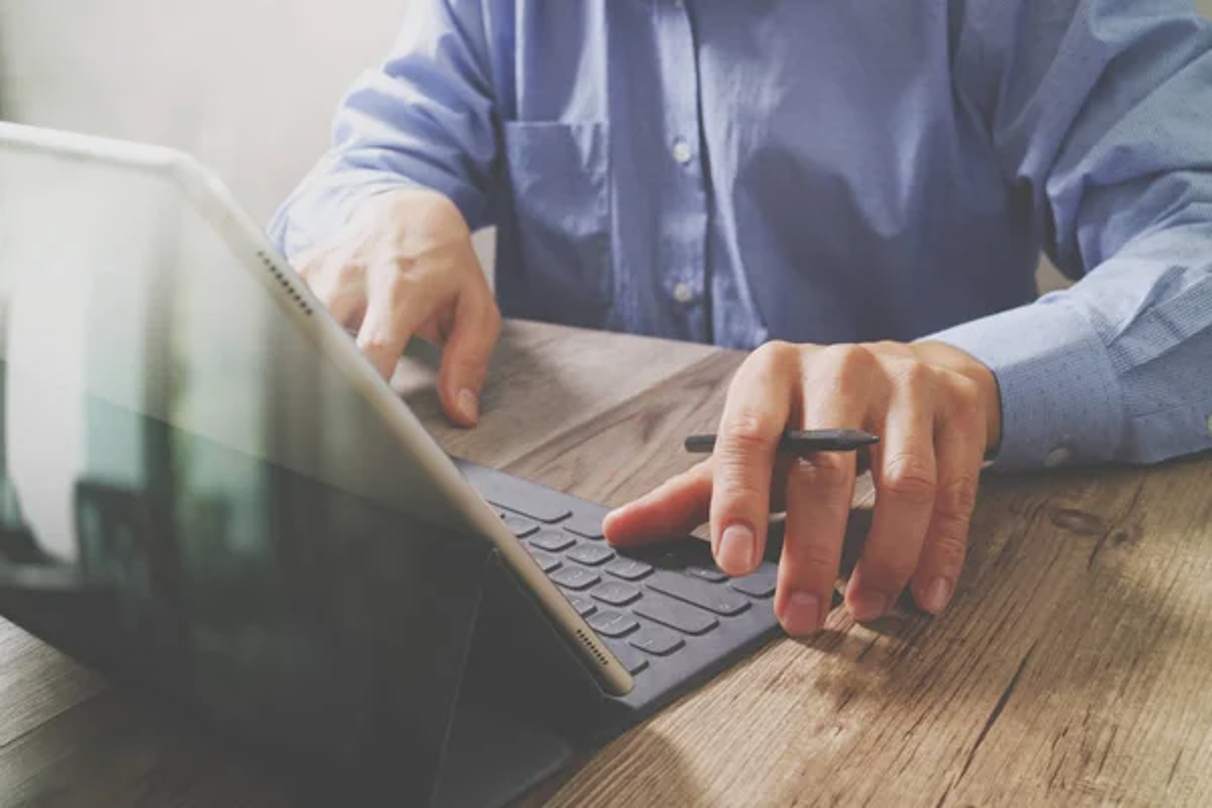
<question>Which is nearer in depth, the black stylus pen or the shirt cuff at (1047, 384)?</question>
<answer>The black stylus pen is nearer the lens.</answer>
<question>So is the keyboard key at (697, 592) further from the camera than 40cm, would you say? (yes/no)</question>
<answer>yes</answer>
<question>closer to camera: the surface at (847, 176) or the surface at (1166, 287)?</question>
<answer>The surface at (1166, 287) is closest.</answer>
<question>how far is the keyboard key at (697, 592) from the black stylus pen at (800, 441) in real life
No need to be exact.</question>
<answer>roughly 7cm</answer>
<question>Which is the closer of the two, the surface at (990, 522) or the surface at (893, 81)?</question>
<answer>I'd say the surface at (990, 522).</answer>
